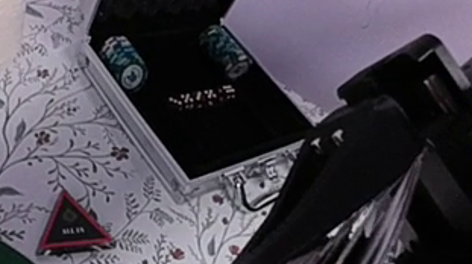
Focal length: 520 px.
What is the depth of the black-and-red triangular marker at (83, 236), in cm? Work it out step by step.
True size ≈ 5.2 cm
Edges: (48, 221), (107, 246)
Size in the image = √((107 - 48)² + (246 - 221)²) = 64 px
Distance from the camera = focal length × true size / size in the image = 520 × 5.2 / 64 = 42.2 cm
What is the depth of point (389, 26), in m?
0.654
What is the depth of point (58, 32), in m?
0.557
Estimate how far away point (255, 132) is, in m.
0.568
